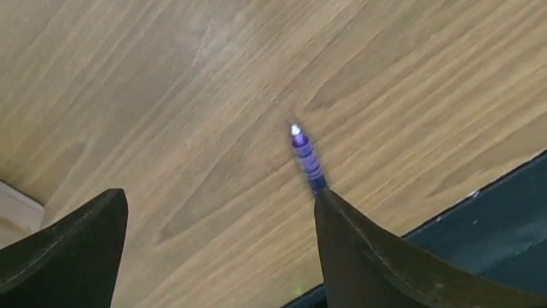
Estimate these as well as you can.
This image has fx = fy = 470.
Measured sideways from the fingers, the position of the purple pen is 39 mm to the right.
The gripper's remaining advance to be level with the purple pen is 59 mm.
